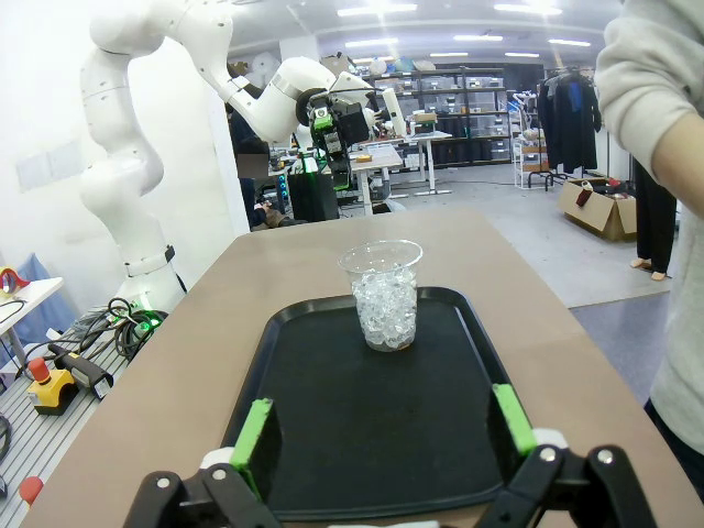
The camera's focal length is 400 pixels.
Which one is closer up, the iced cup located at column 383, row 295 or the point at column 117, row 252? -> iced cup located at column 383, row 295
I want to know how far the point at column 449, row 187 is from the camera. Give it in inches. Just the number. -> 195
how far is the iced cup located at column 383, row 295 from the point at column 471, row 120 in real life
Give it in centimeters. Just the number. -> 589
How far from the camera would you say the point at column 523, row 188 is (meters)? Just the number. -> 4.46
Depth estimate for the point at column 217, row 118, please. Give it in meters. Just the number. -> 1.77
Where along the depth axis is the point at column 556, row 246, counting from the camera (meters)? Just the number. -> 2.81
